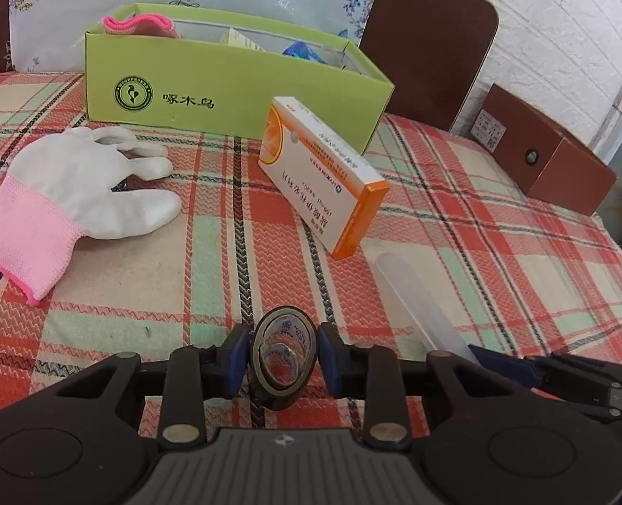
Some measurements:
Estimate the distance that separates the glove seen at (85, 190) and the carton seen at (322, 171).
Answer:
14.9 cm
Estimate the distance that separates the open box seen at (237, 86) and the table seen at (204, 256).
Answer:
15.7 cm
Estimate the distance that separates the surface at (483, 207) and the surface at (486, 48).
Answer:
28.1 cm
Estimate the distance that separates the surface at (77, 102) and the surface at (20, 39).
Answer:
19.2 cm
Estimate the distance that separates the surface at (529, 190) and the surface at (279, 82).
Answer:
39.9 cm
